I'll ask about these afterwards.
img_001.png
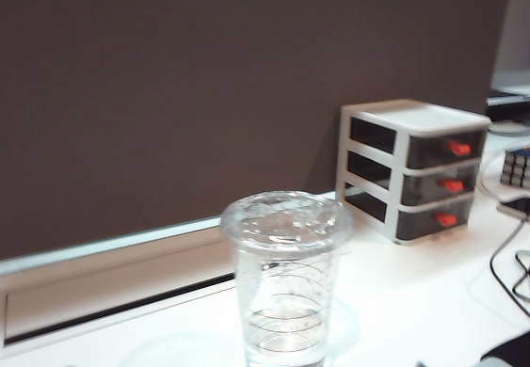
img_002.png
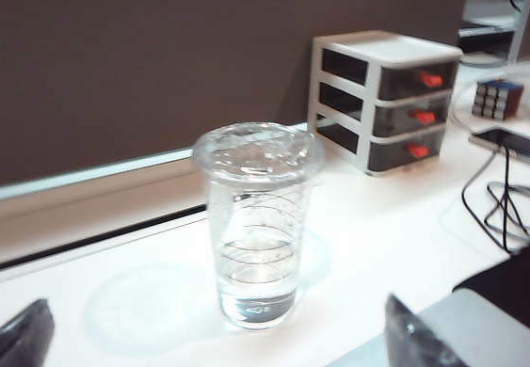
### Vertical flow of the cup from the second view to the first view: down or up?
Down.

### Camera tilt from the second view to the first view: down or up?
Up.

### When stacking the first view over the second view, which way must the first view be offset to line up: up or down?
Up.

